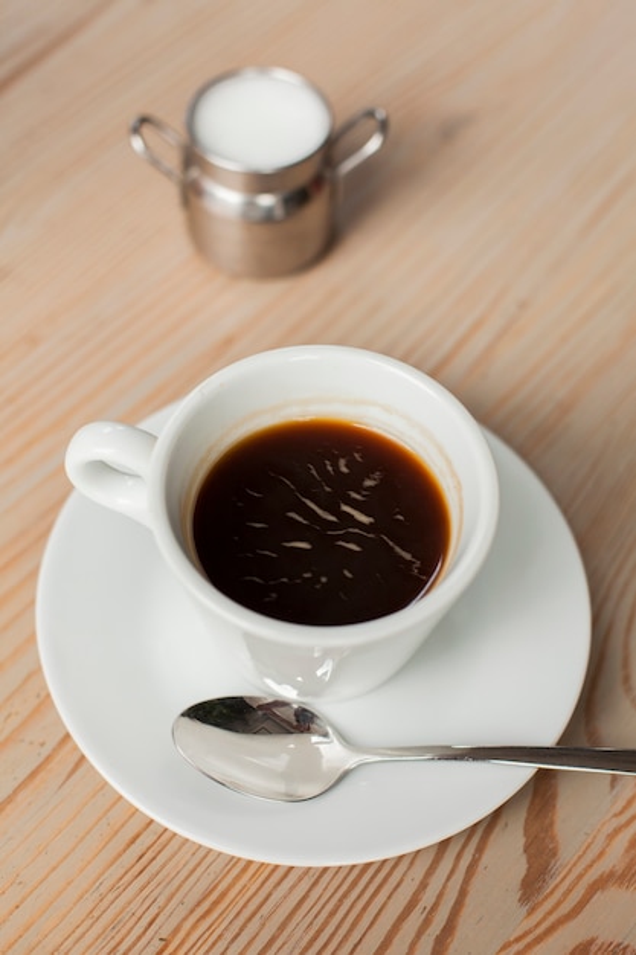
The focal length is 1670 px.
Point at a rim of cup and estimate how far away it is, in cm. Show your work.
Pixel: (330, 632)
Endpoints: (150, 501), (494, 531)
Apparent size = √((494 − 150)² + (531 − 501)²) = 345 px
True size ≈ 7.8 cm
Distance from the camera = focal length × true size ÷ apparent size = 1670 × 7.8 ÷ 345 = 37.8 cm
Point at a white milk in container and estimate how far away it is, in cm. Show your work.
Pixel: (261, 168)
Endpoints: (252, 275), (267, 67)
Apparent size = √((267 − 252)² + (275 − 67)²) = 209 px
True size ≈ 6.3 cm
Distance from the camera = focal length × true size ÷ apparent size = 1670 × 6.3 ÷ 209 = 50.3 cm
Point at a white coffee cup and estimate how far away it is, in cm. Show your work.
Pixel: (267, 403)
Endpoints: (75, 437), (487, 553)
Apparent size = √((487 − 75)² + (553 − 437)²) = 428 px
True size ≈ 10.2 cm
Distance from the camera = focal length × true size ÷ apparent size = 1670 × 10.2 ÷ 428 = 39.8 cm
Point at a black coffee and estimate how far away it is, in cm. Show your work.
Pixel: (321, 522)
Endpoints: (195, 516), (449, 531)
Apparent size = √((449 − 195)² + (531 − 516)²) = 254 px
True size ≈ 6.2 cm
Distance from the camera = focal length × true size ÷ apparent size = 1670 × 6.2 ÷ 254 = 40.8 cm
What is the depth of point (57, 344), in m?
0.50
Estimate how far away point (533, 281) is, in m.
0.52
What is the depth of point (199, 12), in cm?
58.5
